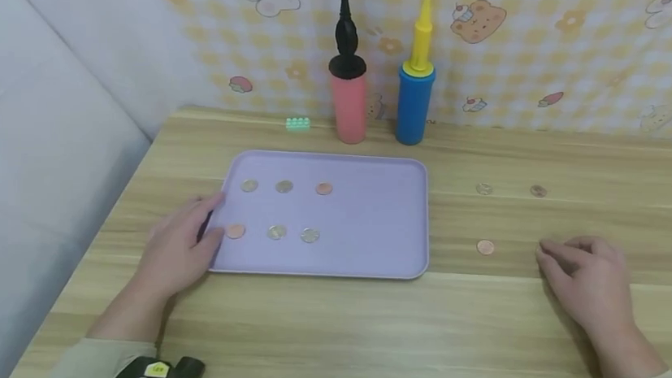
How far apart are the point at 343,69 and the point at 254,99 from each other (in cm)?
21.8

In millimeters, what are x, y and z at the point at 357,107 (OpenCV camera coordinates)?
(34, -139, 579)

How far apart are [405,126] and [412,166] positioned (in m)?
0.08

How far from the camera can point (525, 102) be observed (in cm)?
57.7

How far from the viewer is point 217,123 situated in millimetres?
678

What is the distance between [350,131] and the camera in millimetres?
623

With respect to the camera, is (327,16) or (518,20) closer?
(518,20)

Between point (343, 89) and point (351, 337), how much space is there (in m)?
0.37

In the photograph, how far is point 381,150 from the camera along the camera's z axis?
641 millimetres

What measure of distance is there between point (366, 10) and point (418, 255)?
0.36m

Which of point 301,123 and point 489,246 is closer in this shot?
point 489,246

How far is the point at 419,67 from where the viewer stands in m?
0.51

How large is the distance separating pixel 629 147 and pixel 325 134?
0.55 metres

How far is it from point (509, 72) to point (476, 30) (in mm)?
110

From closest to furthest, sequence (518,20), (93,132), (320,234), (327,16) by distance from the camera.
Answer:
(518,20)
(327,16)
(320,234)
(93,132)

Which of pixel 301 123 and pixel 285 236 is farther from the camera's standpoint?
pixel 301 123

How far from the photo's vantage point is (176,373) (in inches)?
17.36

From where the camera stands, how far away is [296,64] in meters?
0.59

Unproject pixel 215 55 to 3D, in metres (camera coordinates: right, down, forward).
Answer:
(-0.181, -0.228, 0.612)

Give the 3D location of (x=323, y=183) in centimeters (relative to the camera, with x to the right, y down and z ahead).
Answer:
(-1.7, -1.0, 59.5)

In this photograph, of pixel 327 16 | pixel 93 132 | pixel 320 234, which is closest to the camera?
pixel 327 16

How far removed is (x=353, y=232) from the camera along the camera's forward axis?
1.771 ft

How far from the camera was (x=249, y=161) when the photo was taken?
631 mm
